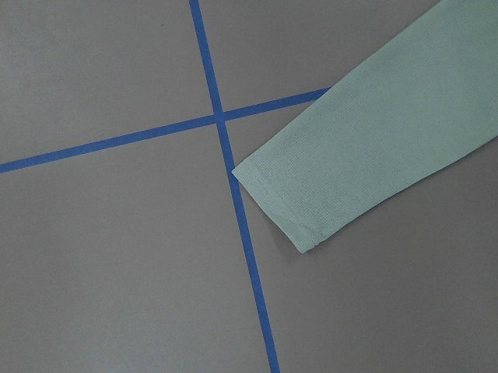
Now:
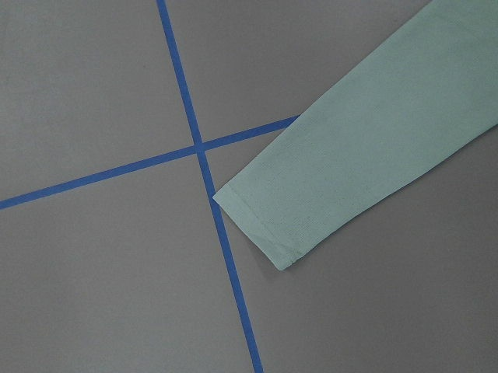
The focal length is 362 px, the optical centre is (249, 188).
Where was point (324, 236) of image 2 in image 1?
[350, 219]
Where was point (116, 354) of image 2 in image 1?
[122, 332]
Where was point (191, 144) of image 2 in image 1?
[211, 112]
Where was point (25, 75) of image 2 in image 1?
[30, 28]
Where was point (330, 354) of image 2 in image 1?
[348, 342]
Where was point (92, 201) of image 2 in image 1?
[100, 170]
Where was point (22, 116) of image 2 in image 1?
[27, 73]
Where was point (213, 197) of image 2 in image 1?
[232, 172]
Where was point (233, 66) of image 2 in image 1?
[260, 29]
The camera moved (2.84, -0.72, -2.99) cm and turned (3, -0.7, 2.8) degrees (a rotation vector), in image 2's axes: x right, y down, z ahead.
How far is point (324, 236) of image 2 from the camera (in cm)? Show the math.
Same point in image 1: (350, 219)
Lens distortion: small
Corrected for the turn = (350, 219) rotated by (-3, 0.7, -2.8) degrees = (357, 233)
Disparity in x = 357 - 324 = 33 px
Pixels from centre = 357 - 249 = 108 px
Depth = (focal length * move right - pixels from centre * move ahead) / disparity = (362 * 2.84 - 108 * (-2.99)) / 33 = (1028.08 - (-322.92)) / 33 = 1351 / 33 = 40.9 cm
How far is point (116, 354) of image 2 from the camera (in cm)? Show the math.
Same point in image 1: (122, 332)
Lens distortion: small
Corrected for the turn = (122, 332) rotated by (-3, 0.7, -2.8) degrees = (132, 360)
Disparity in x = 132 - 116 = 16 px
Pixels from centre = 132 - 249 = -117 px
Depth = (focal length * move right - pixels from centre * move ahead) / disparity = (362 * 2.84 - (-117) * (-2.99)) / 16 = (1028.08 - 349.83) / 16 = 678.25 / 16 = 42.4 cm
